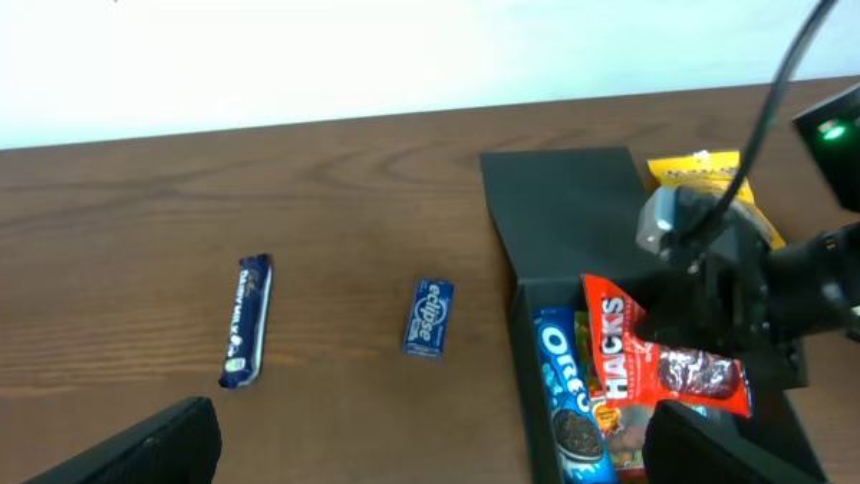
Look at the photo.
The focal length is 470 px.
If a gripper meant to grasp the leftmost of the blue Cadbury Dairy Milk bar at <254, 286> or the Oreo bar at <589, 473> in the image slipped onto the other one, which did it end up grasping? the Oreo bar
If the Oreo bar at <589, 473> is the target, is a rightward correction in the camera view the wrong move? no
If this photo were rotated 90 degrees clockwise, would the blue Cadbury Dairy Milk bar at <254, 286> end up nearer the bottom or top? top
